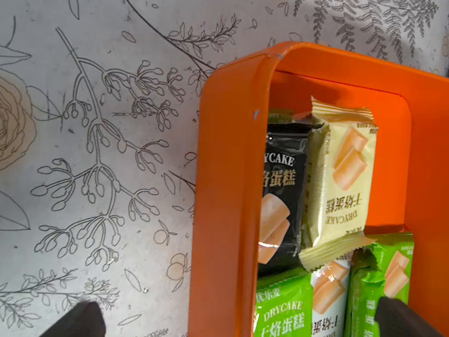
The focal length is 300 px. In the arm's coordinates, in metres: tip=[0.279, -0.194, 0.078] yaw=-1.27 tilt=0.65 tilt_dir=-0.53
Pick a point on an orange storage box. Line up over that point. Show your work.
Orange storage box: pixel (217, 199)
Where the gripper would land: (167, 241)
Error right in the picture ≈ 0.014 m
Error up in the picture ≈ 0.025 m
Picture right, in the arm's axes = (cos(yaw), sin(yaw)) = (cos(-1.27), sin(-1.27)) = (0.296, -0.955)
Picture up, in the arm's axes = (-sin(yaw), cos(yaw)) = (0.955, 0.296)
Move = error right × picture right + error up × picture up = 0.014 × (0.296, -0.955) + 0.025 × (0.955, 0.296) = (0.028, -0.006) m
Target = tip + move = (0.279, -0.194) + (0.028, -0.006) = (0.307, -0.200) m
Distance to move = √(0.028² + (-0.006)²) = 0.029 m
Lined up already (within 0.02 m)? 0.029 ≥ 0.02, so no
